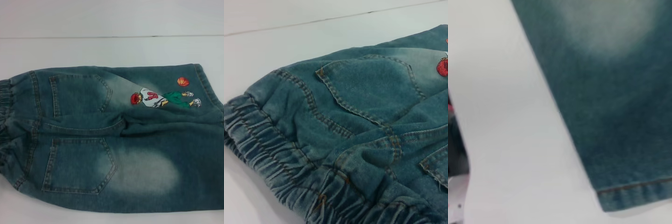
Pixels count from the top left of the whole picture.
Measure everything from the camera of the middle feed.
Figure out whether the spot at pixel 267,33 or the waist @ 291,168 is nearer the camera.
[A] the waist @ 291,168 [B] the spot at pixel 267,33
[A] the waist @ 291,168
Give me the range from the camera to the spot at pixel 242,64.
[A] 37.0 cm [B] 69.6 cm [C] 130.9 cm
[A] 37.0 cm
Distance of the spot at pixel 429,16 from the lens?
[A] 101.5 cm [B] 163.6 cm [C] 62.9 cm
[C] 62.9 cm
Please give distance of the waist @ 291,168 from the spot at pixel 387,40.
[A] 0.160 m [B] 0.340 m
[B] 0.340 m
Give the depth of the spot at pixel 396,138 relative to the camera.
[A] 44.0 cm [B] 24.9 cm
[B] 24.9 cm
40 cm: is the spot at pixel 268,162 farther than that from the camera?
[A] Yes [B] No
[B] No
